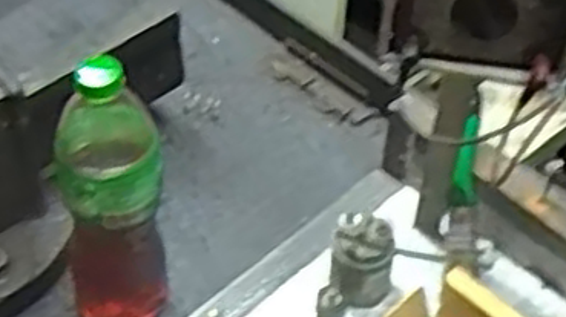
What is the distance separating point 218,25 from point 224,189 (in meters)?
0.219

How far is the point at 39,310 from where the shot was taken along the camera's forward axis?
2.714ft

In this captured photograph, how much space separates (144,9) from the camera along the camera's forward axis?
848 mm

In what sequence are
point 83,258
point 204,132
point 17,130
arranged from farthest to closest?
point 204,132
point 83,258
point 17,130

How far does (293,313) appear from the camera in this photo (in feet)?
2.648

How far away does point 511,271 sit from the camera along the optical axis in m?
0.844

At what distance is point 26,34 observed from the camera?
0.822 metres

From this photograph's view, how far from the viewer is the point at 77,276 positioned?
2.772 ft

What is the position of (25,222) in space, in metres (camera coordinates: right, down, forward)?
(-0.224, 0.057, 0.832)

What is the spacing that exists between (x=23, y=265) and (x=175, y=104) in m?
0.259

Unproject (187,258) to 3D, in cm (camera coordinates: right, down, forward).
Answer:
(-8.5, 8.9, 87.1)

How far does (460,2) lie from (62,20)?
37.5 cm

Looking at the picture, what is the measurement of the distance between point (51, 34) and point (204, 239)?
0.232 metres

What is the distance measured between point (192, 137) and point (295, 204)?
0.439 feet

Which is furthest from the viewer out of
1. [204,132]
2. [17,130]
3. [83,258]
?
[204,132]

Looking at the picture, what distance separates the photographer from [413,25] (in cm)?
63.9

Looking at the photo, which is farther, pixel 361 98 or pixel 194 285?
pixel 361 98

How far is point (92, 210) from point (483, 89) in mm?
313

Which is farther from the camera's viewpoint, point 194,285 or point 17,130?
point 194,285

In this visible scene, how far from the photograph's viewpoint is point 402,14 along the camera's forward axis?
63.7 cm

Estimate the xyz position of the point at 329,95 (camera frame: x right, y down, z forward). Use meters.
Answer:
(0.047, -0.065, 1.009)

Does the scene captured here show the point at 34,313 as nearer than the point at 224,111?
Yes

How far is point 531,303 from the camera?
846mm
